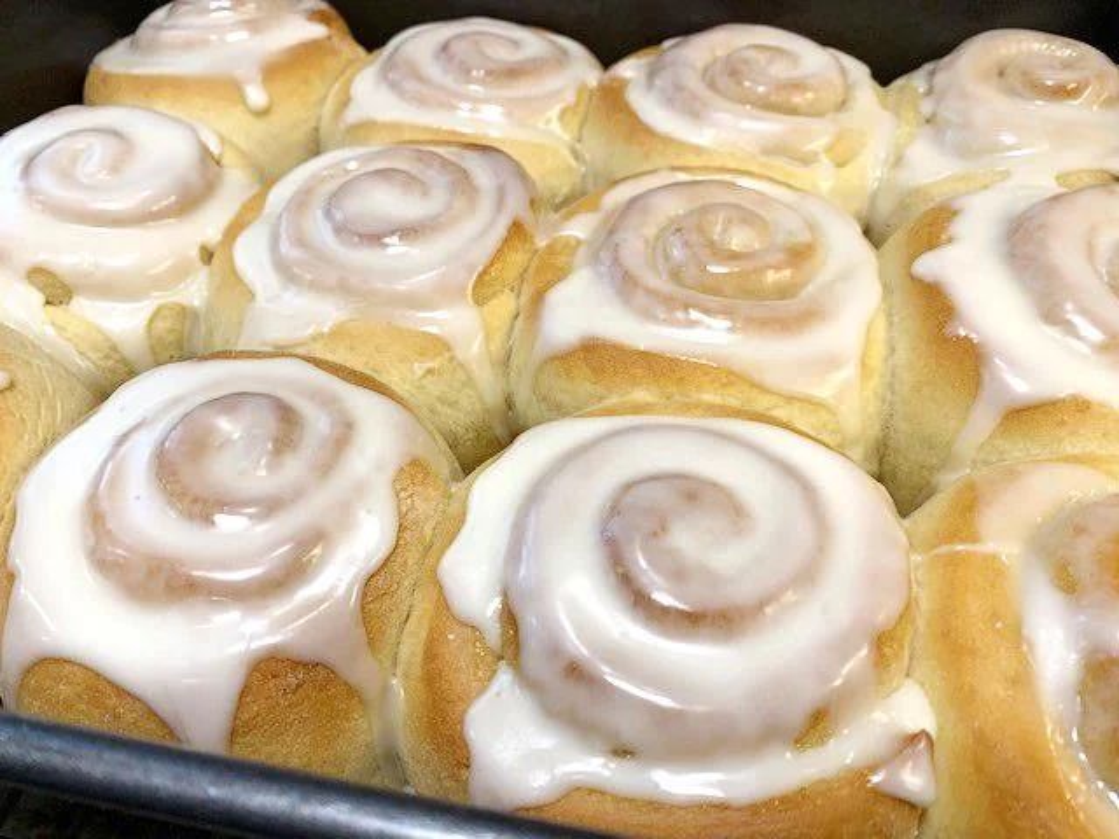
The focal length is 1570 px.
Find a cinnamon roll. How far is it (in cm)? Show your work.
Position in the image: (672, 637)
Edge pixels: (415, 605), (903, 668)
Apparent size = √((903 - 415)² + (668 - 605)²) = 492 px
Actual size ≈ 7.8 cm
Distance from the camera = focal length · actual size / apparent size = 1570 · 7.8 / 492 = 24.9 cm
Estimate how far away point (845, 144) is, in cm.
36.3
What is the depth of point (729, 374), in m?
0.295
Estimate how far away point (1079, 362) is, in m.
0.288
